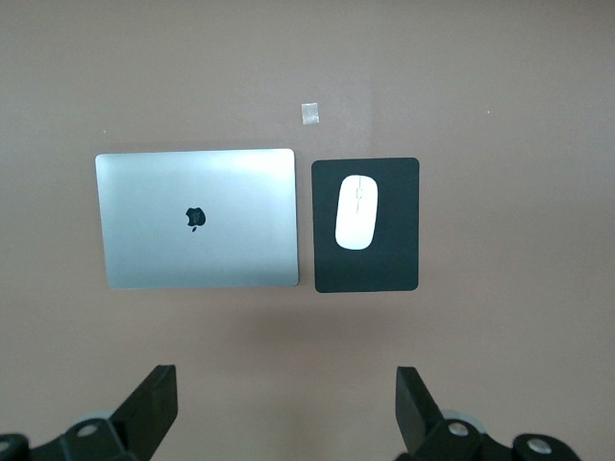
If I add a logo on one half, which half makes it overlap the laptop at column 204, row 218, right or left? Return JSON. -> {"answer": "left"}
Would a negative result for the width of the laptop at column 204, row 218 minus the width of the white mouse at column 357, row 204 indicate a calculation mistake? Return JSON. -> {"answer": "yes"}
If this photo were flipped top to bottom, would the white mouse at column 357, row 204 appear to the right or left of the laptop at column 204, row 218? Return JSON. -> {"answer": "right"}
